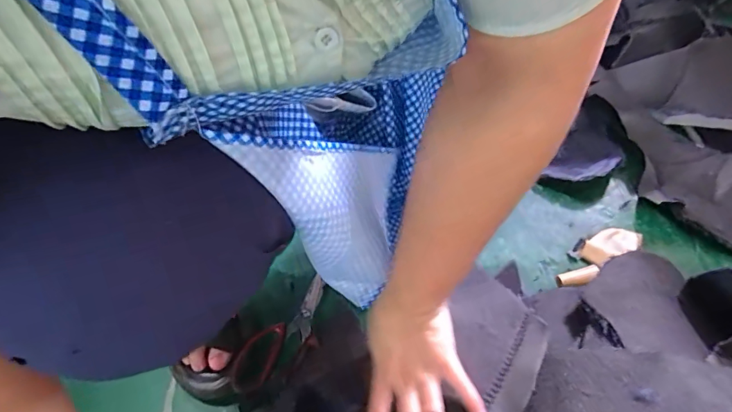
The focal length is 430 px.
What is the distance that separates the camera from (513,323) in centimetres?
43.8

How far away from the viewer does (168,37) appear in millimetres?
166

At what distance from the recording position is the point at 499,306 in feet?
1.504

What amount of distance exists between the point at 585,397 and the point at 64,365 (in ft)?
1.217

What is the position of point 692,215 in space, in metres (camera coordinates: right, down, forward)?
(0.493, 0.014, 0.635)

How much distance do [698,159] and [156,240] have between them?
0.834 m

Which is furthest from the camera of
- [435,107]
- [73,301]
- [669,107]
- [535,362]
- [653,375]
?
[669,107]

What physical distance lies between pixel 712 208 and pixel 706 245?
0.269 ft

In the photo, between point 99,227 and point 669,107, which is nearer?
point 99,227

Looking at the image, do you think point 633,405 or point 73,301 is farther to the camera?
point 633,405

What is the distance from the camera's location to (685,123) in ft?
2.548

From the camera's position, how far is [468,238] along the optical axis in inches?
12.65

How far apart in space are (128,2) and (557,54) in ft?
0.730

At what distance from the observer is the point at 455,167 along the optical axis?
0.997 ft

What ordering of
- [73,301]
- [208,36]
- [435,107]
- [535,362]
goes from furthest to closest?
[535,362], [435,107], [73,301], [208,36]

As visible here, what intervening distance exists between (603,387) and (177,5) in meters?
0.398

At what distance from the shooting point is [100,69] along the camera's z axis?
0.159 metres

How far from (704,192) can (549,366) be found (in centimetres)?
49.0

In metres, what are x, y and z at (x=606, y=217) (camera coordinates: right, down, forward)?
(0.364, 0.017, 0.641)

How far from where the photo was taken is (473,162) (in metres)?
0.293

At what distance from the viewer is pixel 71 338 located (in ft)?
0.797

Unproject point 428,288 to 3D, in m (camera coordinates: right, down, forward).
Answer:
(0.050, 0.066, 0.348)

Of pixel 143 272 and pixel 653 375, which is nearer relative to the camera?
pixel 143 272
